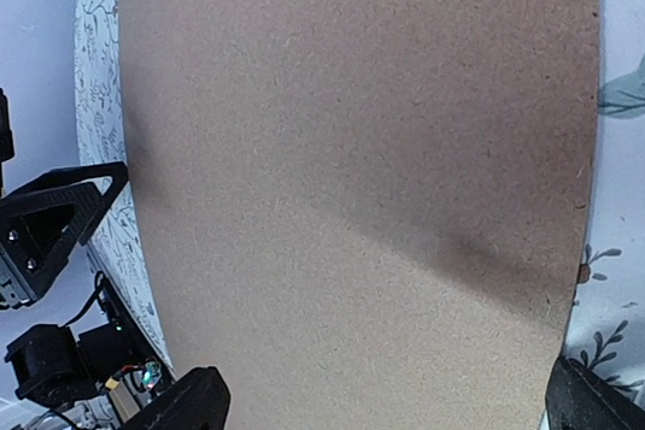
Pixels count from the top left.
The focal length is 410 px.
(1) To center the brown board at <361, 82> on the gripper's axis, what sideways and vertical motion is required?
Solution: 6 millimetres left; 63 millimetres up.
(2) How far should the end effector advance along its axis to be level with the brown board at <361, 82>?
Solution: About 56 millimetres.
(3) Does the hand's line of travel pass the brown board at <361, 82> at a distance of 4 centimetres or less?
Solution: No.
